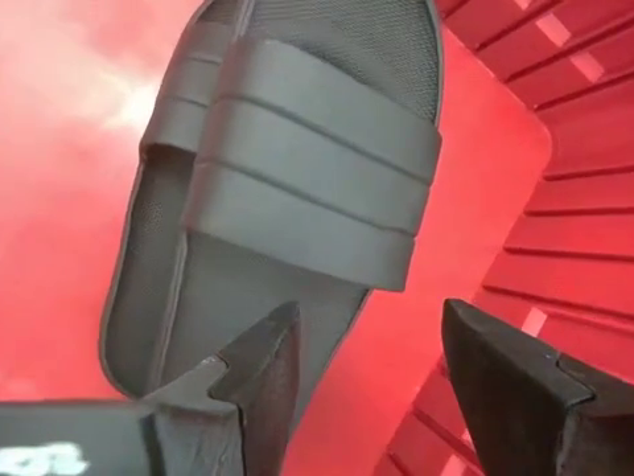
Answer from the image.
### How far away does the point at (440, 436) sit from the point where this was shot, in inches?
Approx. 9.6 in

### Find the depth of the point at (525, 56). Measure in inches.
Approx. 10.5 in

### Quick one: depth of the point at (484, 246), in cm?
Approx. 29.4 cm

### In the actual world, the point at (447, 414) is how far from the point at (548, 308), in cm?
Approx. 8.5 cm

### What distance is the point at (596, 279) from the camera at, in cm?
Approx. 22.1 cm

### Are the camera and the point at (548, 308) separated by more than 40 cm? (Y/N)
N

